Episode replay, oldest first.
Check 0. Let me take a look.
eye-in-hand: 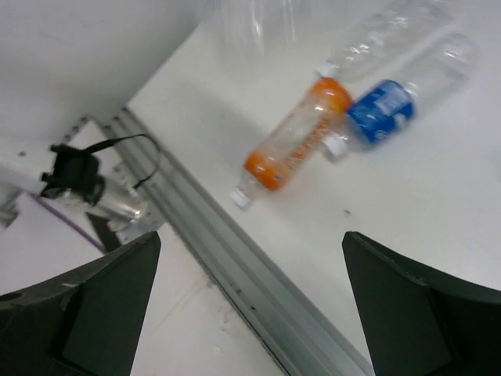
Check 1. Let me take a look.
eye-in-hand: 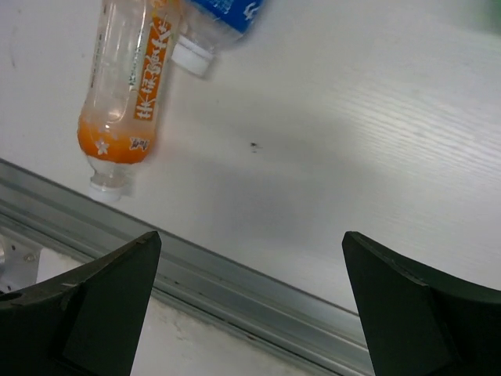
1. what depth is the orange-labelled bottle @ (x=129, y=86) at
about 25.1 cm
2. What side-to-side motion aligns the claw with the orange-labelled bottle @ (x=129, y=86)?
9.9 cm to the left
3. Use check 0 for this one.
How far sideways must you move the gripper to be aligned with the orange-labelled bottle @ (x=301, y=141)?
6.9 cm to the right
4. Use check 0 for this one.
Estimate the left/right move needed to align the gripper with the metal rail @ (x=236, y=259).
2.3 cm to the left
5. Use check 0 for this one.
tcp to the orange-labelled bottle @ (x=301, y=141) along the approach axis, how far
about 24.7 cm
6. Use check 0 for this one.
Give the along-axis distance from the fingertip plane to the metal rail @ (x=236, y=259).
about 14.2 cm
